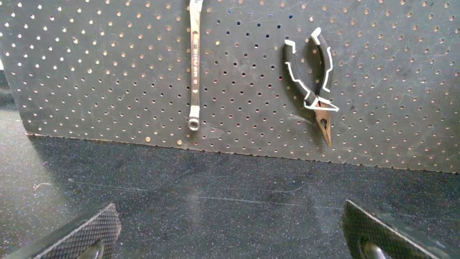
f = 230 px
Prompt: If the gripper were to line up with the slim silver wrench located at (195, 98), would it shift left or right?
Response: Left

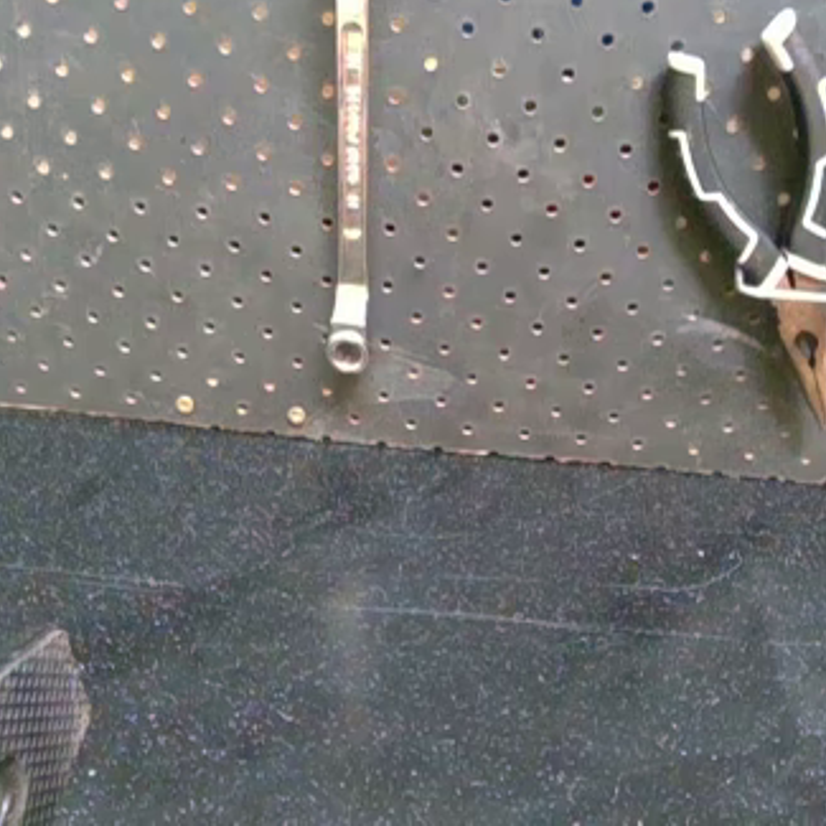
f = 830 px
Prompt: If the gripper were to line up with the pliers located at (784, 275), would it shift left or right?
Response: Right

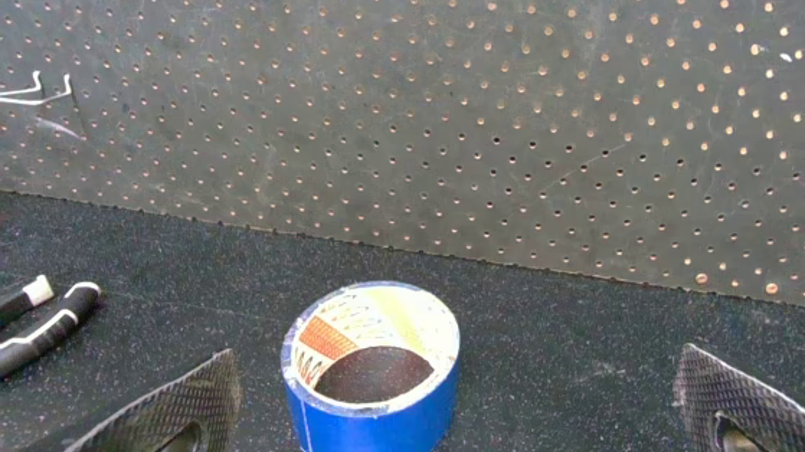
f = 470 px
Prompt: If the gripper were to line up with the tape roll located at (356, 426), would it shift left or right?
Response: Left

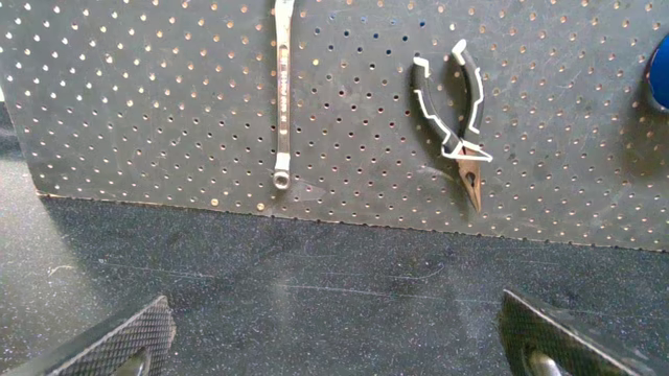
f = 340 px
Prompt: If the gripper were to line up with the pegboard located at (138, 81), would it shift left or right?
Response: Left

